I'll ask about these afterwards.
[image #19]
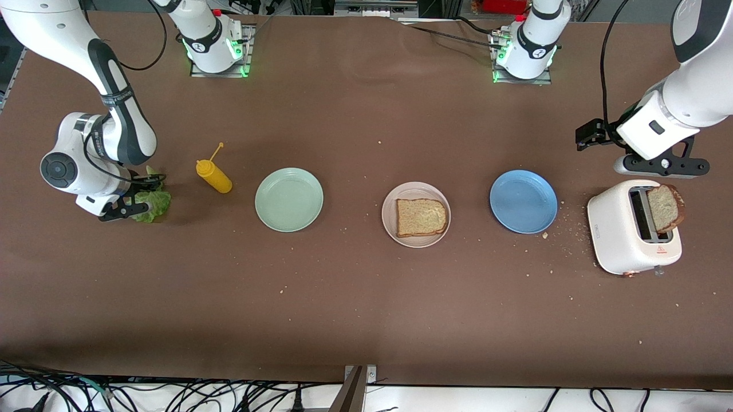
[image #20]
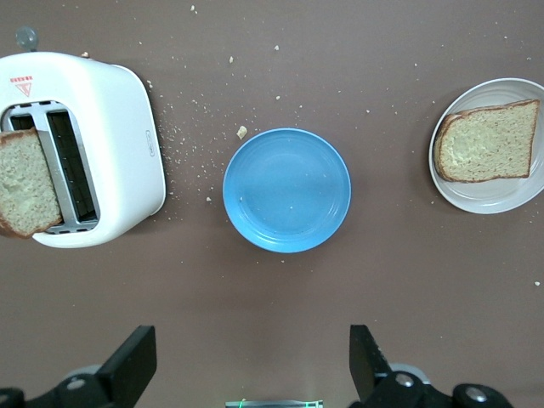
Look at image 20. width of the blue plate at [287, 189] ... 199 mm
